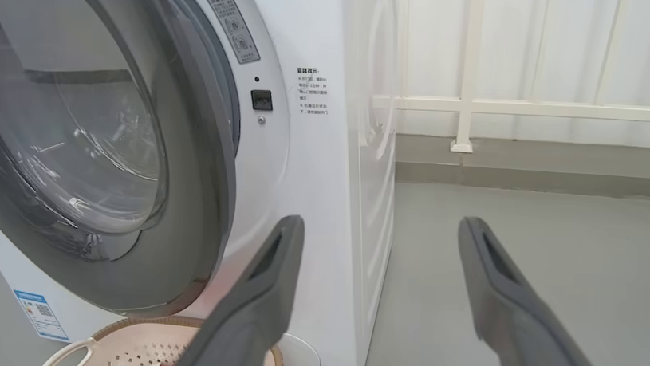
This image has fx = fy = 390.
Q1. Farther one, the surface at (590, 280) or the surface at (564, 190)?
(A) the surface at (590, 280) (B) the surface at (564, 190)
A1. (B)

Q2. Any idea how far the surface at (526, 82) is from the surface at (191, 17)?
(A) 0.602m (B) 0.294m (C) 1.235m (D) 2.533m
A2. (C)

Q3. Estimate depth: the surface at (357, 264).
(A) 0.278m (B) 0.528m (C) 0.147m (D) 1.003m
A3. (B)

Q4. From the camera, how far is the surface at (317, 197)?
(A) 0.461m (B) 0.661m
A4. (A)

